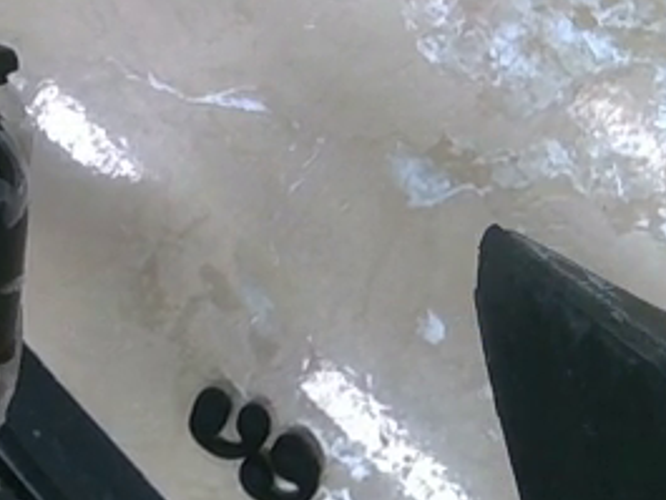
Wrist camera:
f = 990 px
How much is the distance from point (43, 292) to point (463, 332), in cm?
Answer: About 14.9cm.
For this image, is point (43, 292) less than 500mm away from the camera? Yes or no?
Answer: Yes.
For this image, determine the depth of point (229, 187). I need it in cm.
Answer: I'd say 34.3cm.
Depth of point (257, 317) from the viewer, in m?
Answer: 0.342m or so.
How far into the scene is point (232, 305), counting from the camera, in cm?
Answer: Close to 34.3cm.
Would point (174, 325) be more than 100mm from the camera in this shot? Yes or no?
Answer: Yes.
